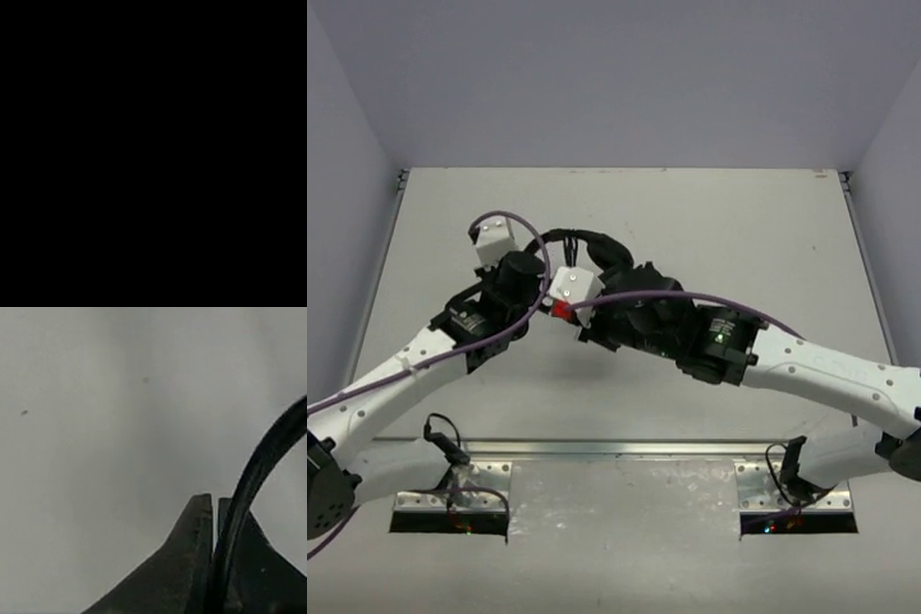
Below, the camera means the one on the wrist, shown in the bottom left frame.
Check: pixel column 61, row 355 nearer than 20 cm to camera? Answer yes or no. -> No
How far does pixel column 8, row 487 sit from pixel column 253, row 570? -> 31.5 cm
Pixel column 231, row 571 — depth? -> 9.3 cm
